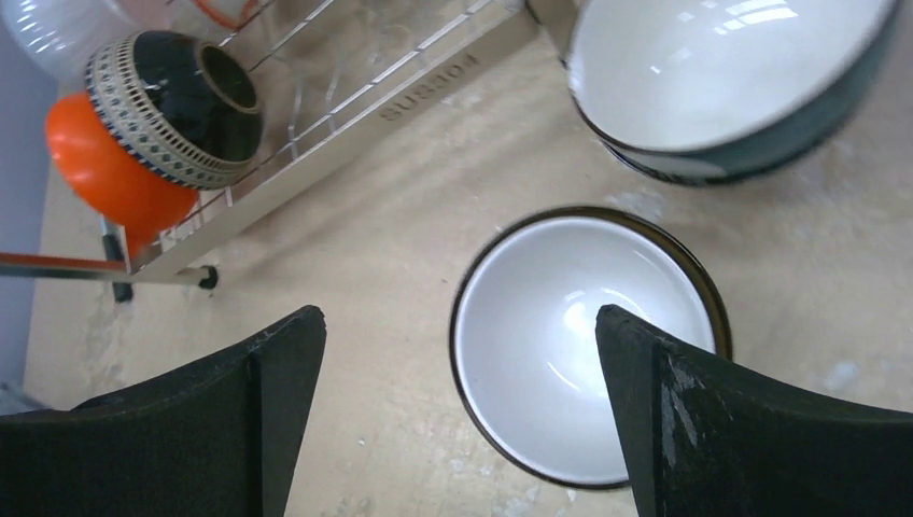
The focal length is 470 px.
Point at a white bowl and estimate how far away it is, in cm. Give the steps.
Position in the image: (581, 259)
Edges: (492, 444), (661, 231)
Span in pixels = sqrt((661 - 492)^2 + (444 - 231)^2) = 272 px
Physical span ≈ 12.4 cm
Distance from the camera = focal length * physical span / span in pixels = 470 * 12.4 / 272 = 21.4 cm
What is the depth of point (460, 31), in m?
0.330
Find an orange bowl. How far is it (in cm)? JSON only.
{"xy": [141, 201], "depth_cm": 33.7}
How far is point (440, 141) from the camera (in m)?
0.333
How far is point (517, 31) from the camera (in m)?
0.239
